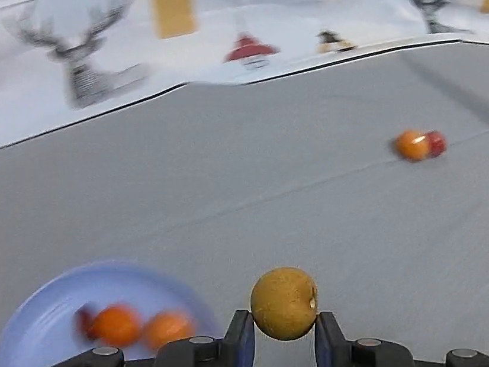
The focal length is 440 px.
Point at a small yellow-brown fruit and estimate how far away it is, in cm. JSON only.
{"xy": [283, 303], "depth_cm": 14.3}
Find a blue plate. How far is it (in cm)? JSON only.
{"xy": [45, 294], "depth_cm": 33.3}
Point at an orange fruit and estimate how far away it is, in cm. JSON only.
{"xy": [409, 144], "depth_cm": 50.6}
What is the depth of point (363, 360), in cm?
10.1
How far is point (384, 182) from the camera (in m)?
0.483
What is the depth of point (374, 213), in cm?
45.4
